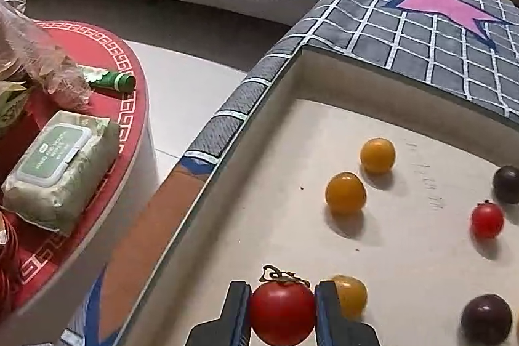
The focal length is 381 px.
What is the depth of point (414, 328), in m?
0.17
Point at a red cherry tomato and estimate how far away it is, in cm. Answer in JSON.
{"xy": [282, 315], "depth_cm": 10.8}
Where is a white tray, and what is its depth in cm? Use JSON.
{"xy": [408, 94], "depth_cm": 26.2}
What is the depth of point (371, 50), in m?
0.34
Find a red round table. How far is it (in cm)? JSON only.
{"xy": [65, 252], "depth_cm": 38.0}
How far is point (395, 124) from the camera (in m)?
0.27
